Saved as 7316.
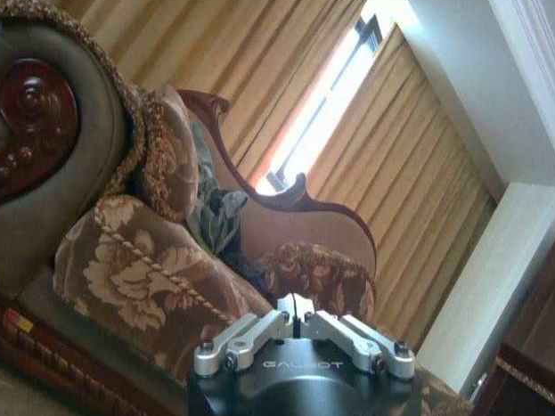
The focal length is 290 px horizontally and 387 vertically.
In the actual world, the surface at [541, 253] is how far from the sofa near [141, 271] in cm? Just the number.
311
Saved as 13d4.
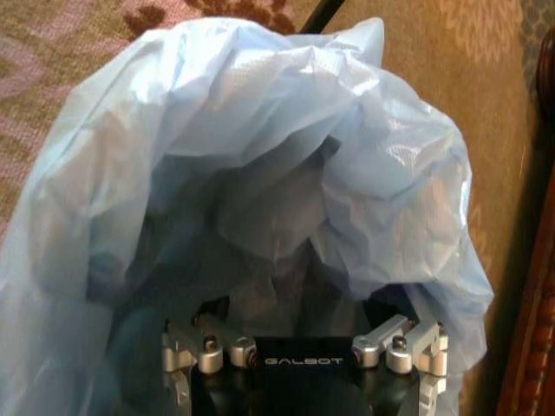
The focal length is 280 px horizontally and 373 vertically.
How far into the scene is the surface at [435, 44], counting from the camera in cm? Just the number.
52
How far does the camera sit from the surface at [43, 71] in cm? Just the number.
27
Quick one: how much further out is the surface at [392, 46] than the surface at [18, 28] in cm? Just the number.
21
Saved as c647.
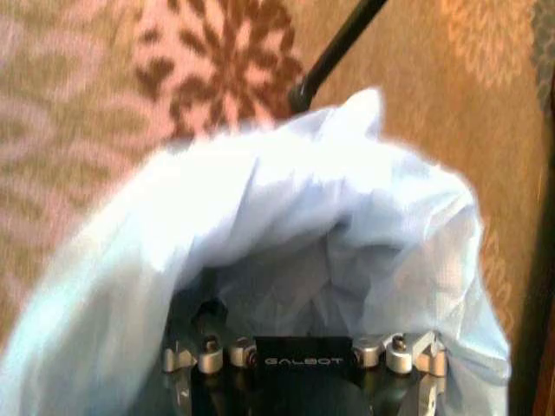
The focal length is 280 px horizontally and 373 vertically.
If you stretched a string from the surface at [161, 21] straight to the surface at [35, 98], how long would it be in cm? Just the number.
14
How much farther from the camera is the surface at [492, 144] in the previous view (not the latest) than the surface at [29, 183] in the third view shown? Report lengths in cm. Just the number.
34
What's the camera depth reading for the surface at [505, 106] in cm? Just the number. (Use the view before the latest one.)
63
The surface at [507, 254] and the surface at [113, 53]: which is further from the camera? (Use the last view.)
surface at [507, 254]
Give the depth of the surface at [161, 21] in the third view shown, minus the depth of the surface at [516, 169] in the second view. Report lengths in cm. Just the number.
-33
